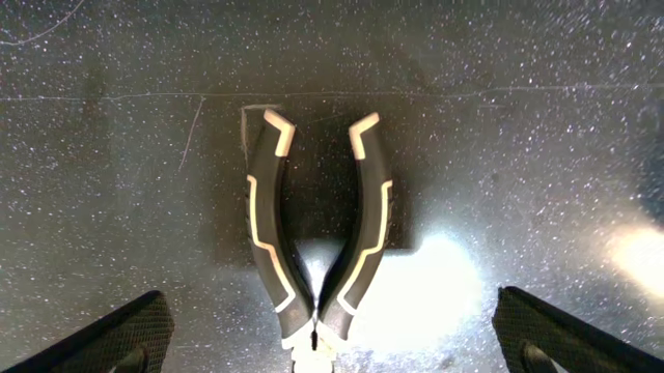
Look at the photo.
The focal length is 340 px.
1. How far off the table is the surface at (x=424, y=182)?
0.0 centimeters
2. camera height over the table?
14.3 centimeters
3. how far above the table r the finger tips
5.2 centimeters
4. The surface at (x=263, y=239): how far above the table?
1.6 centimeters
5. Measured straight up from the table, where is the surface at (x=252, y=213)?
1.6 centimeters
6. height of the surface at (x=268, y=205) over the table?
1.6 centimeters
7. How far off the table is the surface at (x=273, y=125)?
1.5 centimeters
